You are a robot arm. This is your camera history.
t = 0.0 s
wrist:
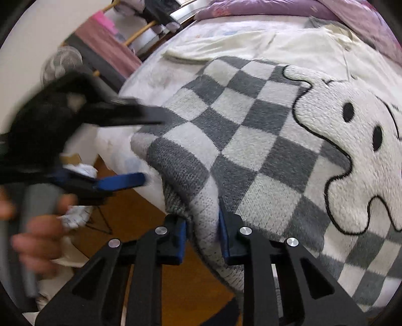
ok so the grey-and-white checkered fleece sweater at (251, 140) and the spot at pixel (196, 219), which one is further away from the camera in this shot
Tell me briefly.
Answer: Looks like the grey-and-white checkered fleece sweater at (251, 140).
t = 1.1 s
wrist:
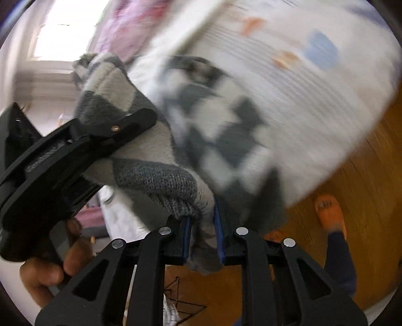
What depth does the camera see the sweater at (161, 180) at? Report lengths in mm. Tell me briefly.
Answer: Approximately 94 millimeters.
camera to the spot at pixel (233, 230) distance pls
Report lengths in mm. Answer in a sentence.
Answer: It's about 81 millimeters away.
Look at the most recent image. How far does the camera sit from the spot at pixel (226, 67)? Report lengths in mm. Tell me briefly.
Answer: Depth: 225 millimeters.
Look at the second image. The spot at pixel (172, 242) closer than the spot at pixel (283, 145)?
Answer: Yep.
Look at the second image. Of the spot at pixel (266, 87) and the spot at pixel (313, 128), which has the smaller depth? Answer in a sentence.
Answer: The spot at pixel (313, 128) sits closer.
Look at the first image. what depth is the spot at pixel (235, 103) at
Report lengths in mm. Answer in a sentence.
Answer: I'd estimate 191 millimeters.
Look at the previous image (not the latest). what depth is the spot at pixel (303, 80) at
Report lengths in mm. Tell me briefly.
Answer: Roughly 160 millimeters from the viewpoint.
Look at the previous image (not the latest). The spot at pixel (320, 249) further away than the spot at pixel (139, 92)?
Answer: Nope.
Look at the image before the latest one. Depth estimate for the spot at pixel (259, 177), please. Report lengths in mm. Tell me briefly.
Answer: Maybe 140 millimeters.
